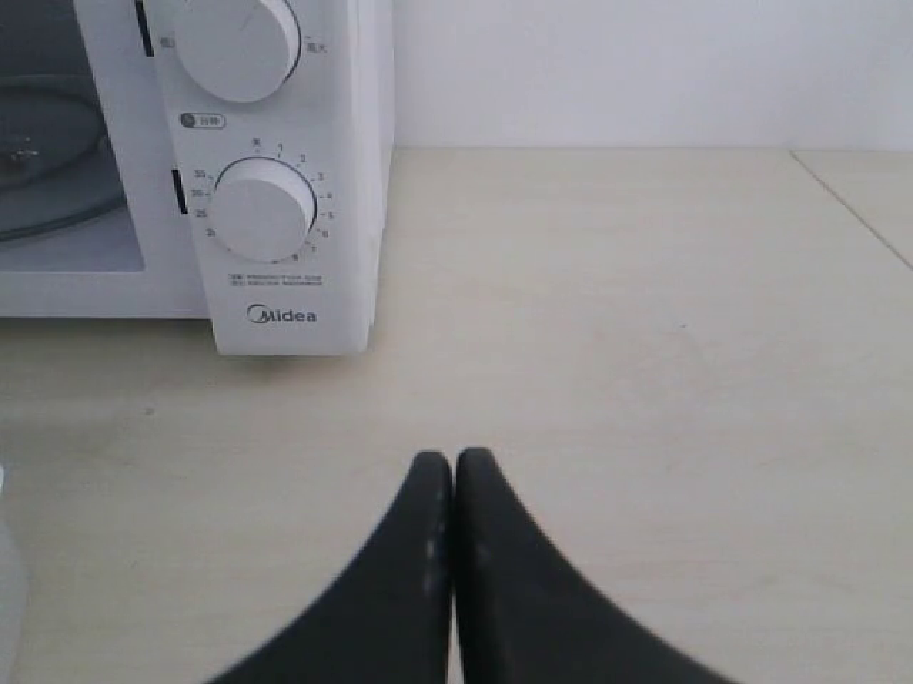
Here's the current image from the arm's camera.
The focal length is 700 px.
Prompt: How far does the TCP still need to travel forward to reach the level of the knobs located at (264, 210)? Use centimeters. No need to be exact.
Response: 21

Prompt: How far left/right must the TCP travel to sit in line with the knobs located at (264, 210)? Use centimeters. No need to be exact.
Response: left by 8

